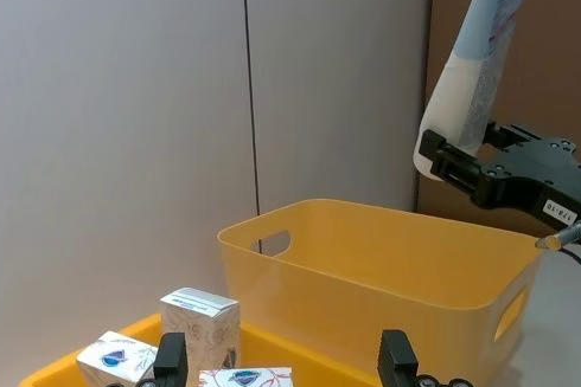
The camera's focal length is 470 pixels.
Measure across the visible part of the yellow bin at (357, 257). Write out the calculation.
Actual span: about 29.9 cm
Edge pixels: (224, 263), (521, 316)
Apparent span = sqrt((521 - 224)^2 + (316 - 263)^2) = 302 px
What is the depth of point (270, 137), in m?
0.60
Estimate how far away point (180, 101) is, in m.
0.49
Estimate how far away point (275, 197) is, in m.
0.64
